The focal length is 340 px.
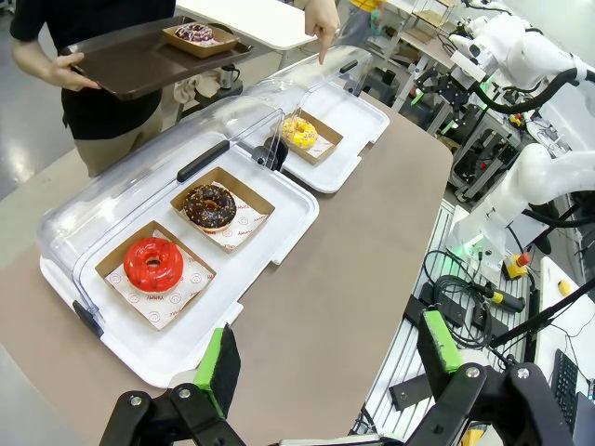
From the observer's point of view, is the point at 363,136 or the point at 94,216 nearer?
the point at 94,216

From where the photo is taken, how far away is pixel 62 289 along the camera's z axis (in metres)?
0.408

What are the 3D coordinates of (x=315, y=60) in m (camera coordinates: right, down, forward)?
(0.042, -0.376, 0.692)

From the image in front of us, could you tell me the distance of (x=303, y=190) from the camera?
2.201 feet

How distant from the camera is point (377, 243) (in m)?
0.687

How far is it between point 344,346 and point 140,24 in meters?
0.738

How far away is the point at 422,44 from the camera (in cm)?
189.5

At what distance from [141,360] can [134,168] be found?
0.843 ft

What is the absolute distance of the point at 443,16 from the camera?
7.259 ft

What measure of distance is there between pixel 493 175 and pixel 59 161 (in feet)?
9.919

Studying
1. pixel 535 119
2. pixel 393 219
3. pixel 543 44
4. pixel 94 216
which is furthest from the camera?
pixel 535 119

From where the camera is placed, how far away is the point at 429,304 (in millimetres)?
809

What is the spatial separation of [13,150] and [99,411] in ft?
6.493

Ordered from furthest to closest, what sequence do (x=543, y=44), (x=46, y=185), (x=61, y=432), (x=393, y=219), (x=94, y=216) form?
(x=46, y=185) > (x=61, y=432) > (x=393, y=219) > (x=543, y=44) > (x=94, y=216)

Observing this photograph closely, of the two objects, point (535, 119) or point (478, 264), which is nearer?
point (478, 264)

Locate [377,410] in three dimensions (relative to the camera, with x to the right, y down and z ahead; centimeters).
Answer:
(17.0, 38.3, 62.2)

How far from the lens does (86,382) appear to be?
371mm

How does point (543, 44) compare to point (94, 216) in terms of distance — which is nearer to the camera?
point (94, 216)

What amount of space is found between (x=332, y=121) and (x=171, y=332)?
2.244ft

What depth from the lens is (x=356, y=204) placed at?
2.410ft

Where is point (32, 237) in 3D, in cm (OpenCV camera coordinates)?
(-129.2, 4.6, 127.8)

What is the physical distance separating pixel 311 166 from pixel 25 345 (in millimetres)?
662

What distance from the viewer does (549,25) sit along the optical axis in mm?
2065
